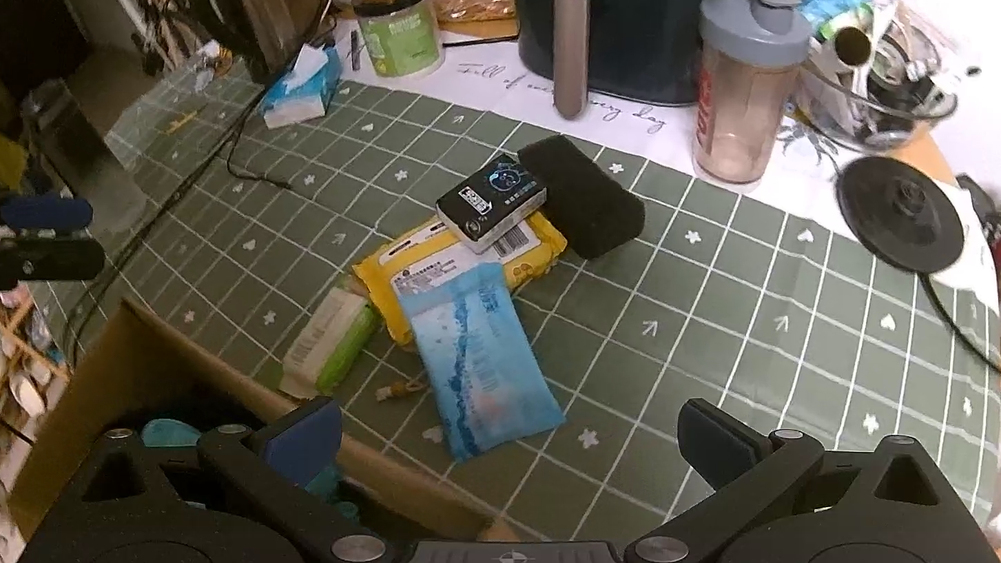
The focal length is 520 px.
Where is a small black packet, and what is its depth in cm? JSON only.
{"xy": [492, 202], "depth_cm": 38.6}
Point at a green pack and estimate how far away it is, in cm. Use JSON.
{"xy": [333, 344], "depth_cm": 38.6}
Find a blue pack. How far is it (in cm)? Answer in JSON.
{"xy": [481, 357], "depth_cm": 35.4}
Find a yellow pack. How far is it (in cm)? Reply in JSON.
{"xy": [444, 268], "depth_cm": 39.5}
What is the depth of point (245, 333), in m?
0.429
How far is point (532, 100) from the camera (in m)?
0.565
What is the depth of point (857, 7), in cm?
36.0
